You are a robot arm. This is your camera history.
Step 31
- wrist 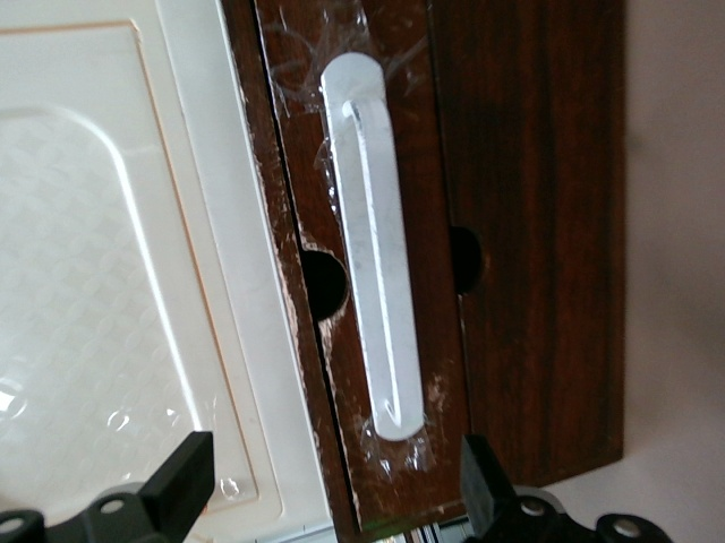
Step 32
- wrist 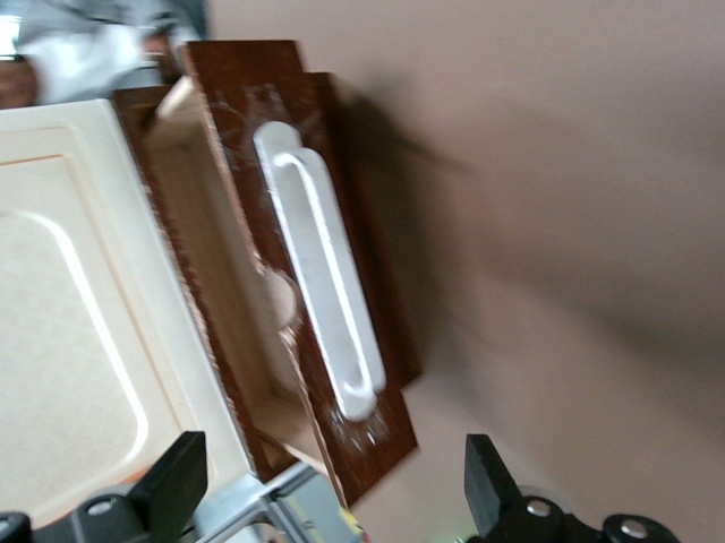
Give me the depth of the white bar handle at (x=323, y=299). 29.1 cm
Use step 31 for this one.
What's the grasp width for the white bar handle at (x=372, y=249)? 3.0 cm
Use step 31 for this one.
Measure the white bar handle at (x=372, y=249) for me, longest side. 21.1 cm
